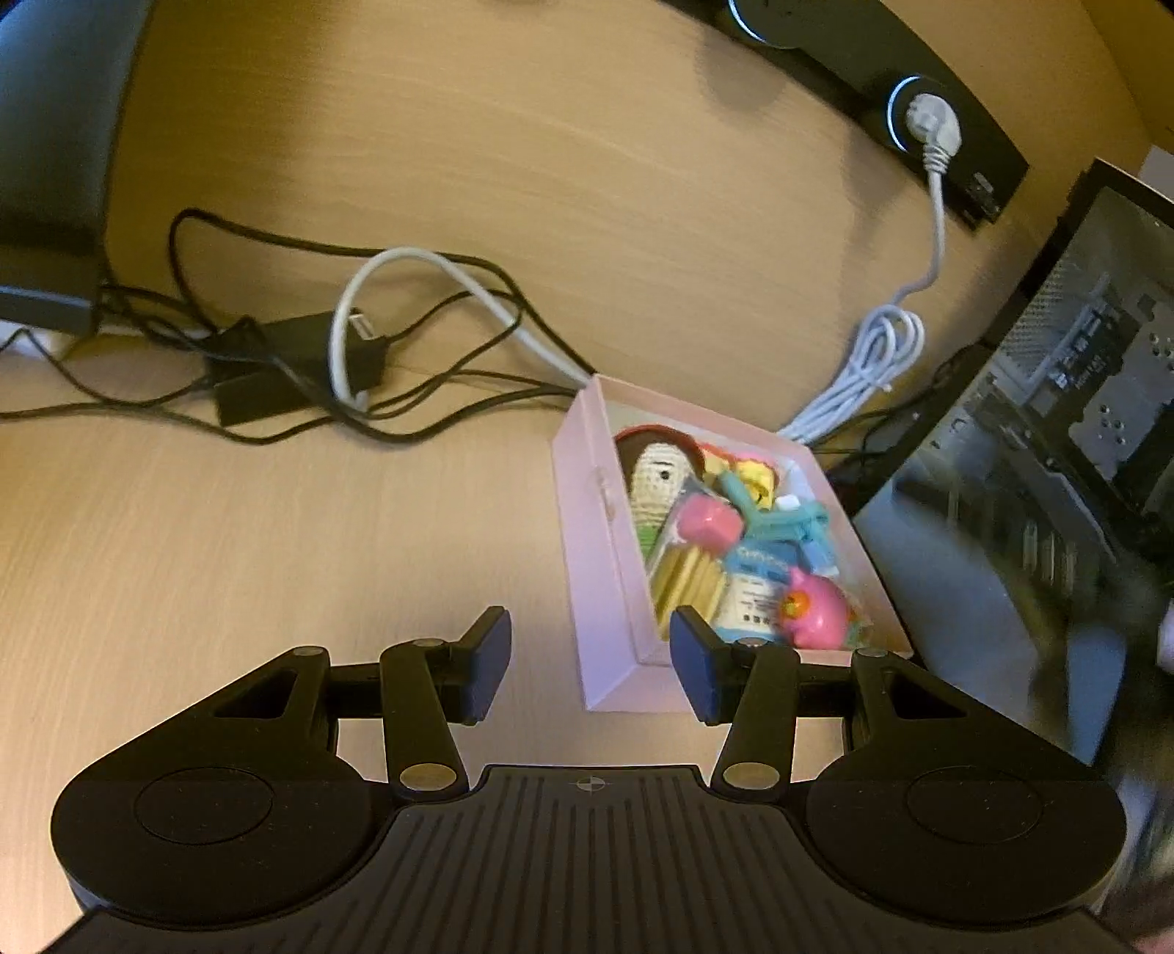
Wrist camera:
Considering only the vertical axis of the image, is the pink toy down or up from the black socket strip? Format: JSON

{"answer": "down"}

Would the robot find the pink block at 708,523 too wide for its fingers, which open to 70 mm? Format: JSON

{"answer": false}

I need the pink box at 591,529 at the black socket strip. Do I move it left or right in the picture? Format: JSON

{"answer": "right"}

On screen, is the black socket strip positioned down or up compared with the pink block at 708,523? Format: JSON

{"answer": "up"}

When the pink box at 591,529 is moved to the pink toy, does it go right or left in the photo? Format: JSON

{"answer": "right"}

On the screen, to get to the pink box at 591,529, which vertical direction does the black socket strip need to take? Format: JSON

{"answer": "down"}

